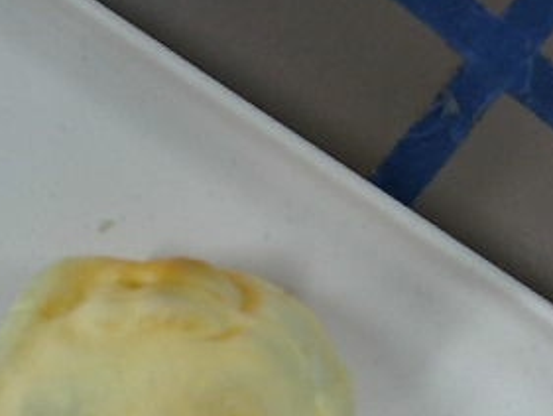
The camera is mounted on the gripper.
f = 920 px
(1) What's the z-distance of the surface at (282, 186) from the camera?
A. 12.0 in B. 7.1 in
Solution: B
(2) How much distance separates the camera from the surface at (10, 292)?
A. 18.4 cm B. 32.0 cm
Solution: A
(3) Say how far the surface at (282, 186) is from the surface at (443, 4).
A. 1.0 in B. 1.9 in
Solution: B
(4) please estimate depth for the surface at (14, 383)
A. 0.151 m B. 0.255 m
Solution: A
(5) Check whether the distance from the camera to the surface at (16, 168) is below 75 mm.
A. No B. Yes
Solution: A
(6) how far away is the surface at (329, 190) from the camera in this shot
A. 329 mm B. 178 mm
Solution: B
